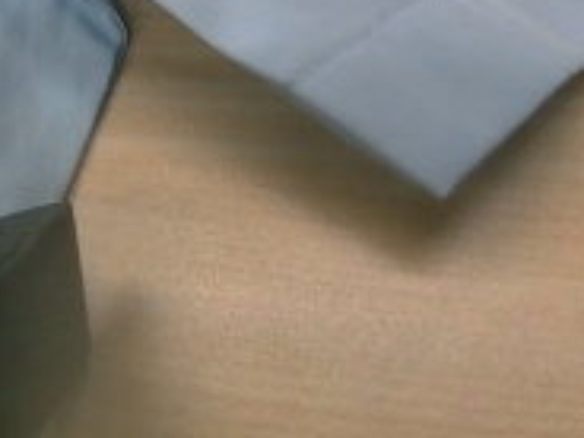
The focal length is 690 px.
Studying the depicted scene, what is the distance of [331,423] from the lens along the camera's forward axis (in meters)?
0.095

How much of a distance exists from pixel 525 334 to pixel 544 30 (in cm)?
5.4

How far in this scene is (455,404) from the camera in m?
0.094

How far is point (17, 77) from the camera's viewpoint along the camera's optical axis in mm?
120

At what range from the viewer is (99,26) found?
0.402ft

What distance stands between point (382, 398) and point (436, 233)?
0.026 m

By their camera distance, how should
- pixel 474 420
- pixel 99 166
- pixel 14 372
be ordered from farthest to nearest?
pixel 99 166, pixel 474 420, pixel 14 372

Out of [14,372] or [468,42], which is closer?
[14,372]

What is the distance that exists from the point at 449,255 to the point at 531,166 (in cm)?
2.1

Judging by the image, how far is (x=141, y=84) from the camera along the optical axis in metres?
0.120

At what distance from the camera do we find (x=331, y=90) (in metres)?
0.095

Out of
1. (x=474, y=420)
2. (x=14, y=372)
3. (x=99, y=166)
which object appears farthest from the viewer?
(x=99, y=166)

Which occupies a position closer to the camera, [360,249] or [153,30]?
[360,249]

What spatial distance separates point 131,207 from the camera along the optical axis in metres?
0.111

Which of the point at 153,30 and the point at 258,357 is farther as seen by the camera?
the point at 153,30

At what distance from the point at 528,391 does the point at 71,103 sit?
0.280ft

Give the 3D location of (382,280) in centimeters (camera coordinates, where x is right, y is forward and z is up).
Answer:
(1.4, 10.2, -0.9)

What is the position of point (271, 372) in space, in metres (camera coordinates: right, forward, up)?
(-0.003, 0.098, -0.021)

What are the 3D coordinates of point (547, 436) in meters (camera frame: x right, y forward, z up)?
(0.034, 0.091, -0.029)

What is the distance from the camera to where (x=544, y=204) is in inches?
4.12

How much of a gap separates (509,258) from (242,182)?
43 mm

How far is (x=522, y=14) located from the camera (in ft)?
0.385
